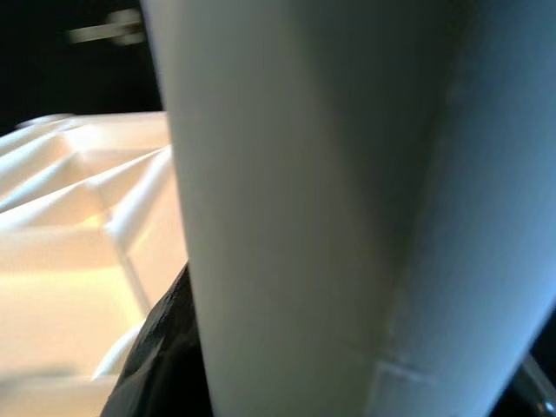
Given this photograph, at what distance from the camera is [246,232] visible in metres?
0.061

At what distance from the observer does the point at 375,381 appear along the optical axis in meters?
0.062

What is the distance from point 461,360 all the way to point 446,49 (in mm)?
50

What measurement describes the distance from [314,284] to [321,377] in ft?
0.061

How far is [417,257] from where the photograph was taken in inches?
2.11

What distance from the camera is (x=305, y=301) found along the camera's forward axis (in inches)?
2.38

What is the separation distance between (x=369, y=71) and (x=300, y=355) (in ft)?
0.161

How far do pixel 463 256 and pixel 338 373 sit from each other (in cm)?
3.0

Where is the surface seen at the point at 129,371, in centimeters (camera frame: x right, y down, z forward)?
(-2.7, 3.0, 6.1)

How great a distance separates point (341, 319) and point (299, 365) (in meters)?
0.013

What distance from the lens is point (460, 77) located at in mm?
45

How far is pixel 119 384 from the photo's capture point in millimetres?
61

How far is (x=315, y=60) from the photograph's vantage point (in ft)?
0.161

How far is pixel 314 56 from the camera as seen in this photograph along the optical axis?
4.9 centimetres

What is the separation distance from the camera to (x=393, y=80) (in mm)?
46

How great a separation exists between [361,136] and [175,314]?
4.7cm

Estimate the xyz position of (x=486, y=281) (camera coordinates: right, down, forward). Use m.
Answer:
(0.032, 0.012, 0.054)

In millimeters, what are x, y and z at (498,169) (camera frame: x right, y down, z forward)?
(30, -5, 48)
